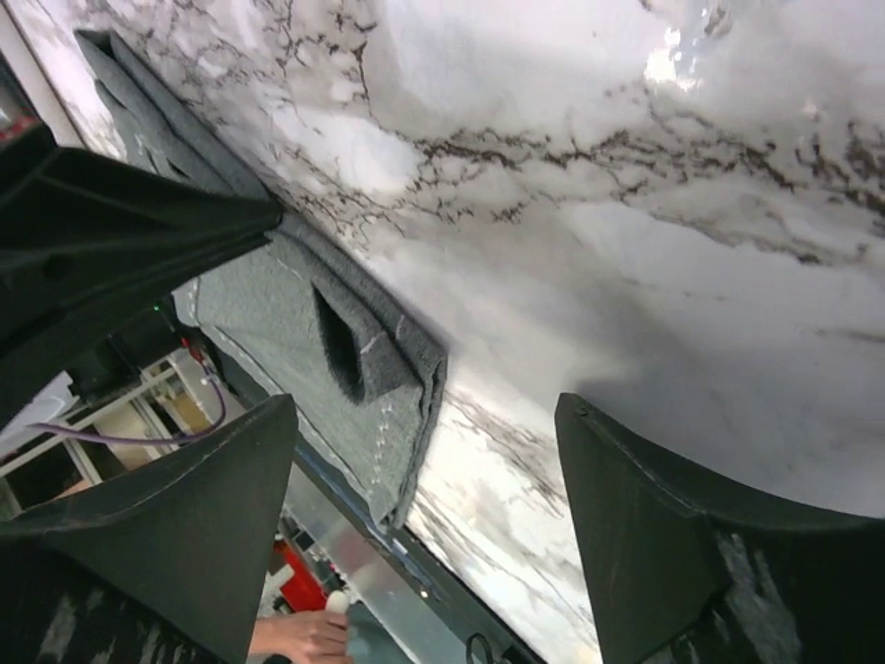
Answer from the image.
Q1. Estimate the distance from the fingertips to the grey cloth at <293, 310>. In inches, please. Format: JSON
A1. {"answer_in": 6}

